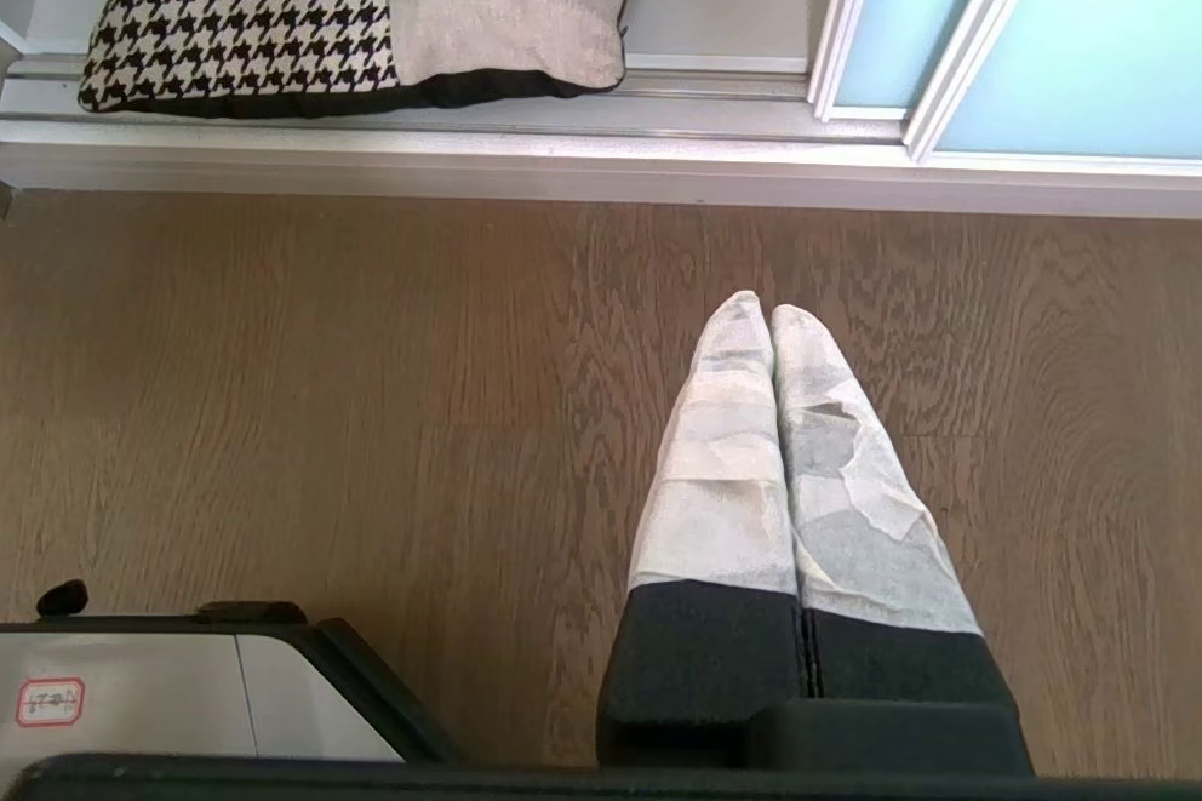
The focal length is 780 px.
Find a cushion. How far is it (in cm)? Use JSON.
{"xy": [265, 21], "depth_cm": 58.2}
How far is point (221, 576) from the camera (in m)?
0.660
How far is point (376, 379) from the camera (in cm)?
70.4
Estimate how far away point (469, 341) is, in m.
0.714
